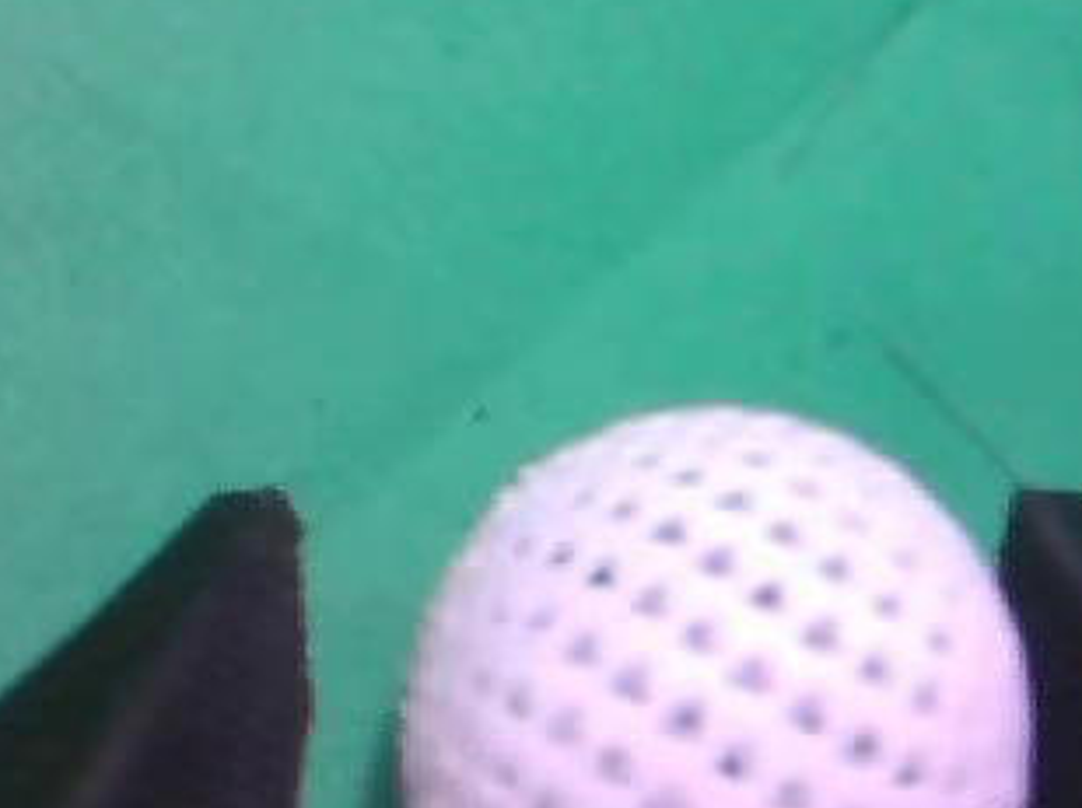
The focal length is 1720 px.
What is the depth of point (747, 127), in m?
0.134
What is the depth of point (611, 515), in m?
0.101
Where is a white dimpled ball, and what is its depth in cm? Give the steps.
Position in the image: (719, 729)
Edges: (404, 738), (1027, 738)
Size in the image = 1027 - 404 = 623 px
Real size ≈ 3.7 cm
Depth = focal length · real size / size in the image = 1720 · 3.7 / 623 = 10.2 cm
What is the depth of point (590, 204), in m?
0.133
